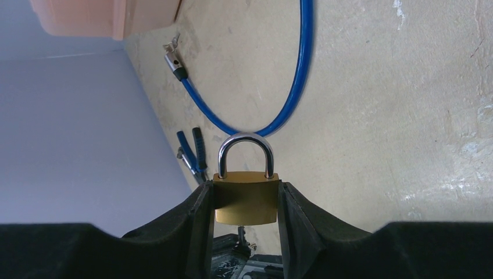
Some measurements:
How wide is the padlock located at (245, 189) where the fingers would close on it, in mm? 37 mm
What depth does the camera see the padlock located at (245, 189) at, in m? 0.140 m
